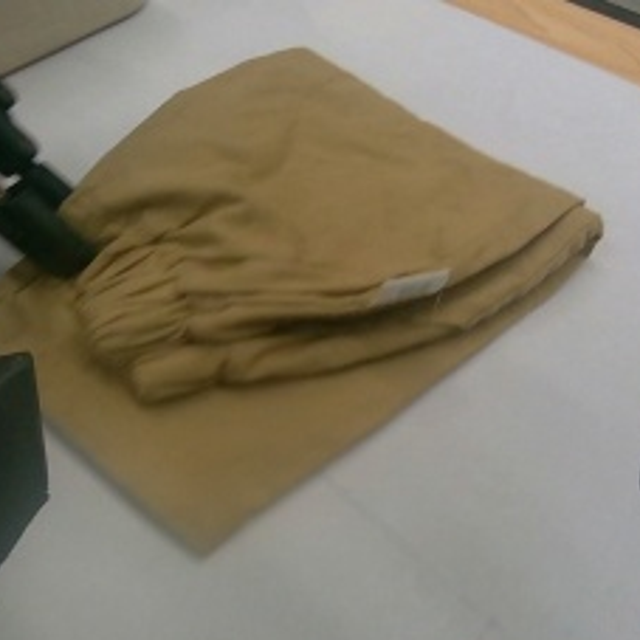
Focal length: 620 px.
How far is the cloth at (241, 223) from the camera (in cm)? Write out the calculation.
Actual size ≈ 16.2 cm
Opposite edges: (151, 120), (401, 407)
Apparent size = sqrt((401 - 151)^2 + (407 - 120)^2) = 381 px
Distance = focal length * actual size / apparent size = 620 * 16.2 / 381 = 26.4 cm
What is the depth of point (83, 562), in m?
0.20
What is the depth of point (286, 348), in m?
0.23
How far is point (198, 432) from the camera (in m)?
0.22
